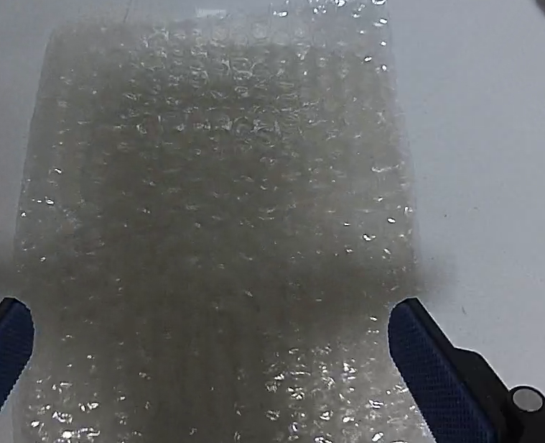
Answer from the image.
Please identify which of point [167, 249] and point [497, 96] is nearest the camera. It's point [167, 249].
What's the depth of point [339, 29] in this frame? 215 mm, roughly.
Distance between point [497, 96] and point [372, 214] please Straight line: 108 mm.
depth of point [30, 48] 196 mm or so.
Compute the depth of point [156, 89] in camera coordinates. It's roughly 194 mm from the lens.
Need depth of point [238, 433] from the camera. That's 161 mm.
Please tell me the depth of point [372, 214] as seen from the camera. Looks like 190 mm.
